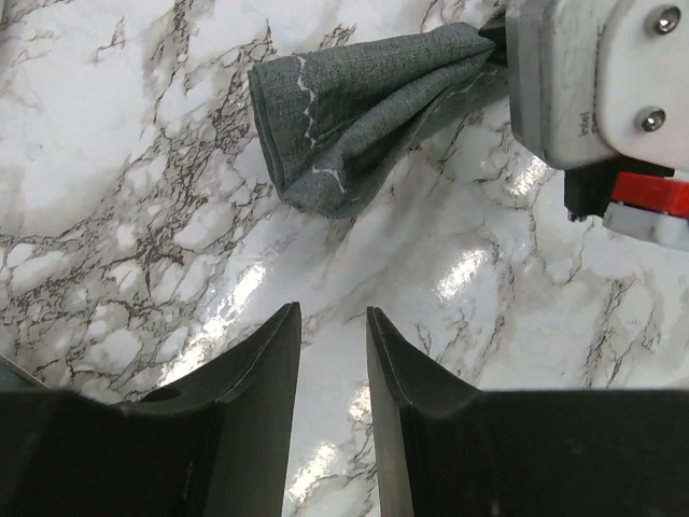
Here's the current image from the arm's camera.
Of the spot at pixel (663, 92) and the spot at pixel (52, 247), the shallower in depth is the spot at pixel (663, 92).
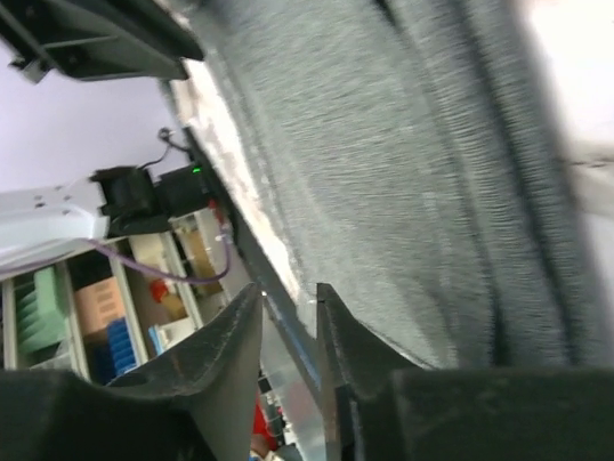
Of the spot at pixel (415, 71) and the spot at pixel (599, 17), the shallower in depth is the spot at pixel (599, 17).
